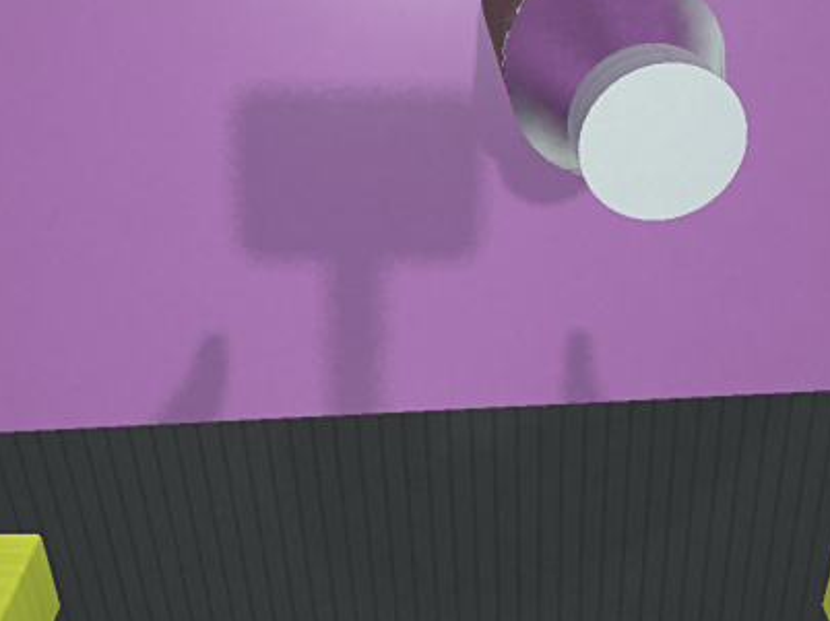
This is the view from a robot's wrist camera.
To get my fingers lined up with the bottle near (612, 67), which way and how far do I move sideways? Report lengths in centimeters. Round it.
right 3cm
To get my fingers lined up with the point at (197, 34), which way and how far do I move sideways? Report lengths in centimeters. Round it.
left 7cm
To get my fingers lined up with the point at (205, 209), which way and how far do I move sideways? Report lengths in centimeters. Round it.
left 8cm
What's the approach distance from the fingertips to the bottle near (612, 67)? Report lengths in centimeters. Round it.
8cm
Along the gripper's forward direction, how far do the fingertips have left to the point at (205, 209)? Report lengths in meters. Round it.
0.19m
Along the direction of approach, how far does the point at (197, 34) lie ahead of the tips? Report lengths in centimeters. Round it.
20cm
